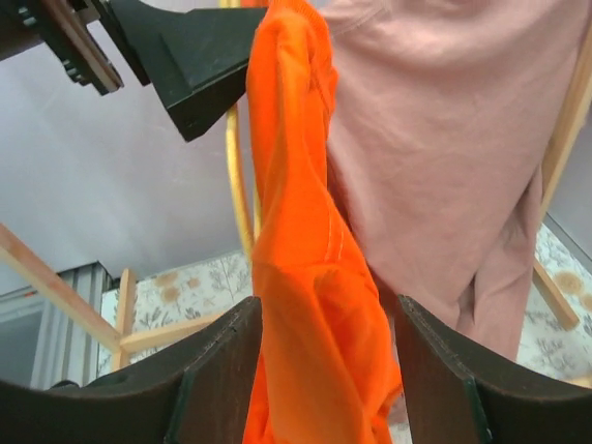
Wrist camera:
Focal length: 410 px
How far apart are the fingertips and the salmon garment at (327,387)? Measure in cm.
3.2cm.
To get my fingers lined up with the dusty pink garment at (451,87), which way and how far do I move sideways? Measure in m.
Right 0.107m.
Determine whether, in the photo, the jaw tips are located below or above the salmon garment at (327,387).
Above.
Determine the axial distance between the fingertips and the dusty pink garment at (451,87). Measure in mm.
264mm.
